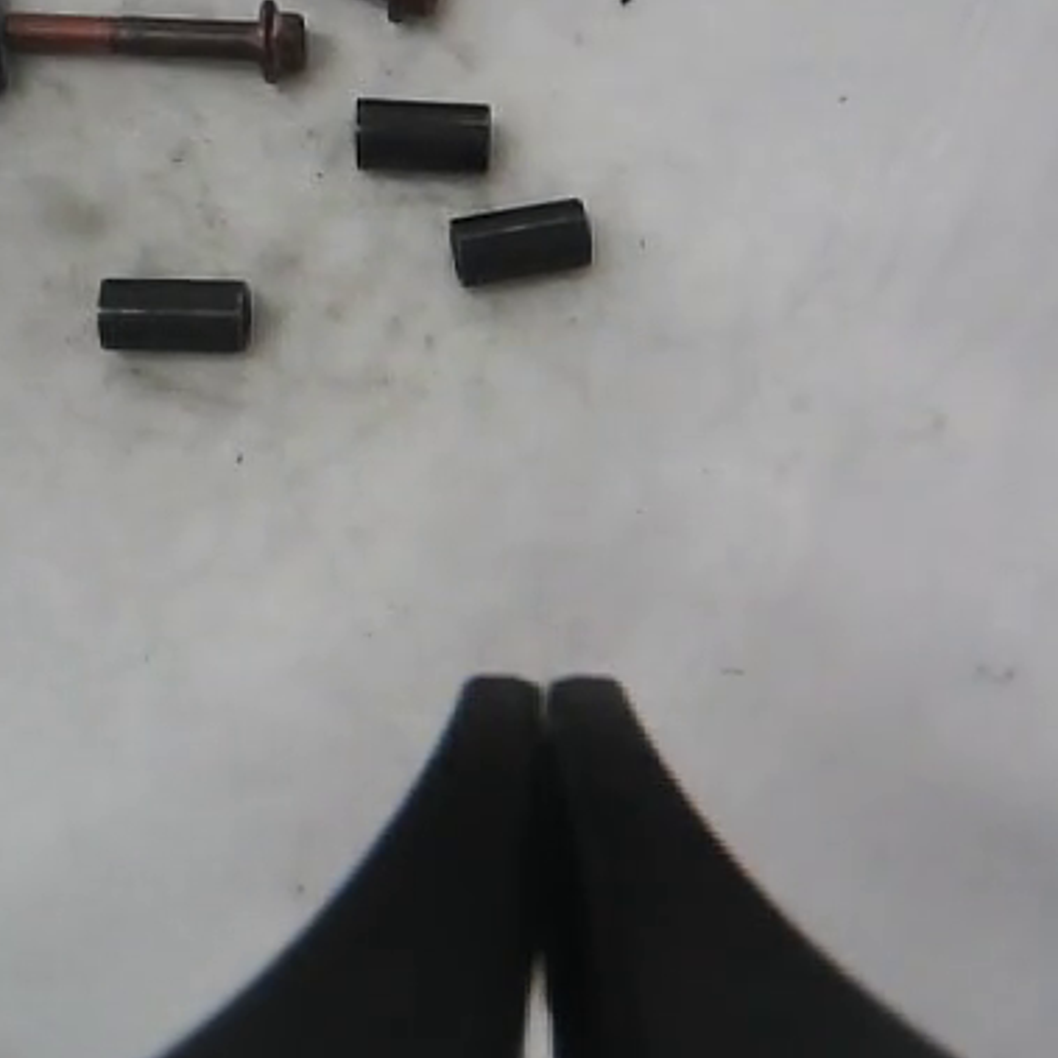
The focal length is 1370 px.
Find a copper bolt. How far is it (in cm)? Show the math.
Location: (272, 40)
Edges: (6, 41), (305, 41)
Apparent size = 305 - 6 = 299 px
Actual size ≈ 7.4 cm
Depth = focal length · actual size / apparent size = 1370 · 7.4 / 299 = 33.9 cm
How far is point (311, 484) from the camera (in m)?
0.34
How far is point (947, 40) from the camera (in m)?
0.38
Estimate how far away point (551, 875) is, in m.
0.10
